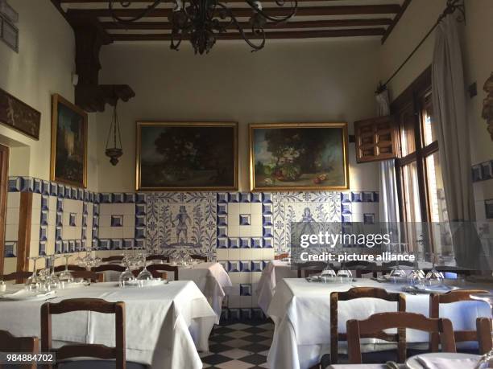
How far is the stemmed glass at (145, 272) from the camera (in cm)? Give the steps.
Edges: (143, 256), (152, 280)
Actual size: about 21.2 cm
Size in pixels = sqrt((152 - 143)^2 + (280 - 256)^2) = 26 px
Focal length: about 400 px
Depth = focal length * actual size / size in pixels = 400 * 21.2 / 26 = 326.2 cm
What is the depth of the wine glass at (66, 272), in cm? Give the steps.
Edges: (69, 254), (61, 280)
Actual size: about 23.3 cm
Size in pixels = sqrt((69 - 61)^2 + (280 - 254)^2) = 27 px
Depth = focal length * actual size / size in pixels = 400 * 23.3 / 27 = 345.2 cm
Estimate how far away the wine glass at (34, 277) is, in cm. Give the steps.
Edges: (34, 257), (35, 290)
Actual size: about 25.1 cm
Size in pixels = sqrt((35 - 34)^2 + (290 - 257)^2) = 33 px
Depth = focal length * actual size / size in pixels = 400 * 25.1 / 33 = 304.2 cm
